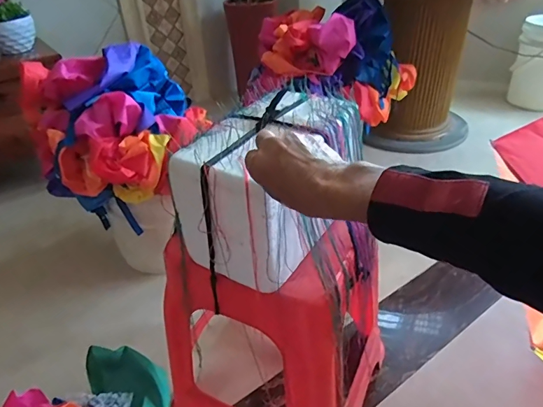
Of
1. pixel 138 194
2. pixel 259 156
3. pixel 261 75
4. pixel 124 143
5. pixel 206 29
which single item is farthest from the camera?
pixel 206 29

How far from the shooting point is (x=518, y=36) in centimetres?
178.9

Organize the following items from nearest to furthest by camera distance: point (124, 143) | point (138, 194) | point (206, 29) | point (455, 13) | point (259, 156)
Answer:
point (259, 156), point (124, 143), point (138, 194), point (455, 13), point (206, 29)

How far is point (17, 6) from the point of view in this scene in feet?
4.57

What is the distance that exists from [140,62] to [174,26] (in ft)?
3.64

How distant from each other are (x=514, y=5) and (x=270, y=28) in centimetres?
111.4

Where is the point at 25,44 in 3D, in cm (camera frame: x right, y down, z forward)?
(-87.2, -56.4, 142.7)

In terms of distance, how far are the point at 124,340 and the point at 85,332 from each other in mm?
100

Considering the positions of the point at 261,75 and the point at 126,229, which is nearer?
the point at 126,229

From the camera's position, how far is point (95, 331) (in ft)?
3.42

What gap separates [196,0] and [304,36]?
3.344 ft

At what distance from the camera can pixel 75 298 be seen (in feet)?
3.58

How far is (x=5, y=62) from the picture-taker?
1.43 meters

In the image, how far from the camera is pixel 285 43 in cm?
121.8

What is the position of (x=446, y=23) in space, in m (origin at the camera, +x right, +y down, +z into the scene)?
(0.672, -0.691, 1.544)

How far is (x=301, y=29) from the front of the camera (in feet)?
3.93

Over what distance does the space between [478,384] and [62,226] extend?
1396 mm

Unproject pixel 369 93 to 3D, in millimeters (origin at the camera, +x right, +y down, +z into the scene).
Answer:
(301, -339, 1239)

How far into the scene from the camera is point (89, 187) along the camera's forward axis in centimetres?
93.6

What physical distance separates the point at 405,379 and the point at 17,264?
127.7 cm

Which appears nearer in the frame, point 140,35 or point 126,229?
point 126,229

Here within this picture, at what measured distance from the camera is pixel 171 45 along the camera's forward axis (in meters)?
2.01

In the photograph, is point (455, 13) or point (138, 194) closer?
point (138, 194)
